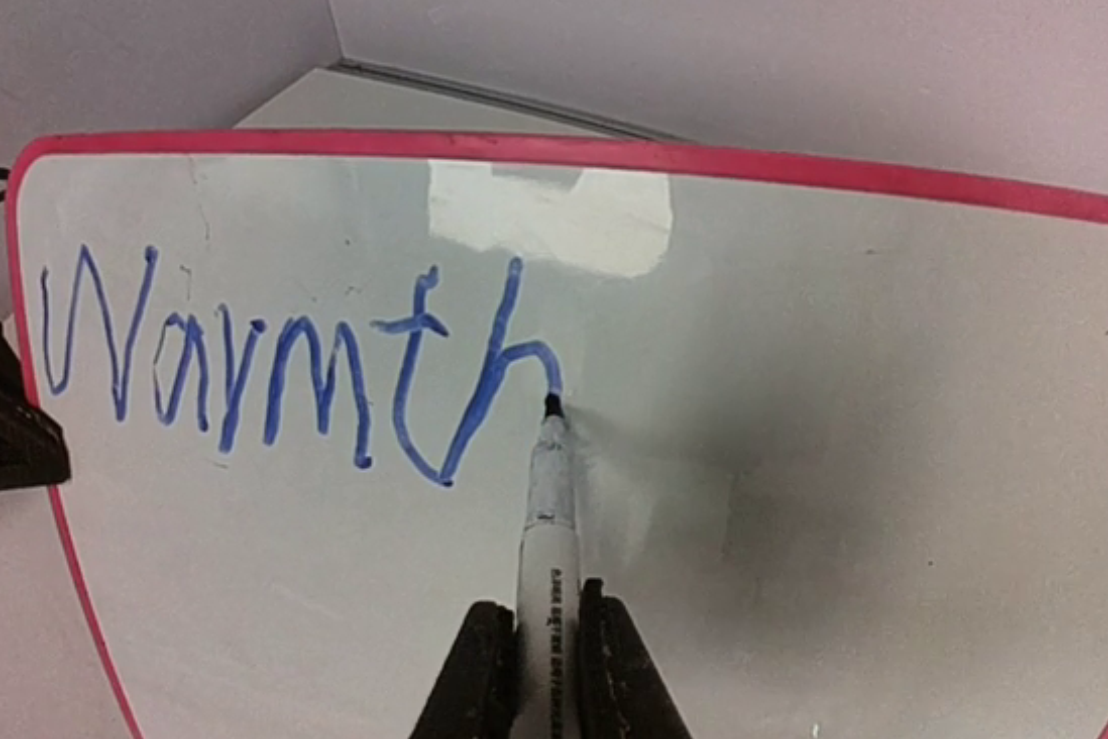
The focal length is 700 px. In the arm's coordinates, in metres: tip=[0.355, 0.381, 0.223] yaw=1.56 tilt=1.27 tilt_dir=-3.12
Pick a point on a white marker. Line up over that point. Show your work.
White marker: pixel (547, 580)
Where the gripper would land: (556, 627)
Offset right in the picture: about 0.000 m
Offset up in the picture: about 0.006 m
Picture right, in the arm's axes = (cos(yaw), sin(yaw)) = (cos(1.56), sin(1.56)) = (0.011, 1.000)
Picture up, in the arm's axes = (-sin(yaw), cos(yaw)) = (-1.000, 0.011)
Move = offset right * picture right + offset up * picture up = 0.000 * (0.011, 1.000) + 0.006 * (-1.000, 0.011) = (-0.006, 0.000) m
Goal = tip + move = (0.355, 0.381) + (-0.006, 0.000) = (0.349, 0.381) m
Distance to move = sqrt((-0.006)^2 + 0.000^2) = 0.006 m
Lined up before the move (within 0.02 m)? 0.006 < 0.02, so yes
